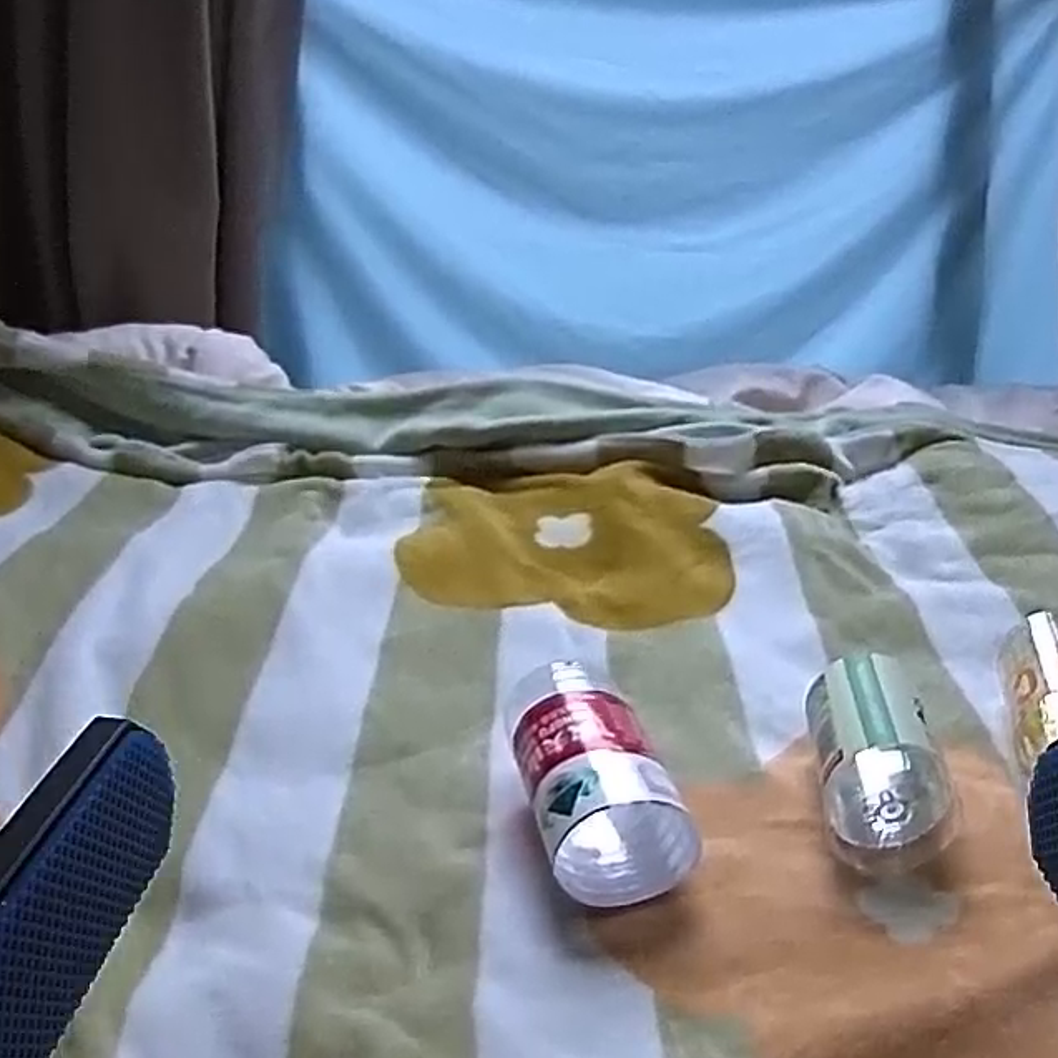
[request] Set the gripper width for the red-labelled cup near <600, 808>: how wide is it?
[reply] ~5.8 cm
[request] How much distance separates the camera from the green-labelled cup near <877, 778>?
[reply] ~42.5 cm
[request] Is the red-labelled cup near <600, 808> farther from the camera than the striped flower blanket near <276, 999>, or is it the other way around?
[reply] The red-labelled cup
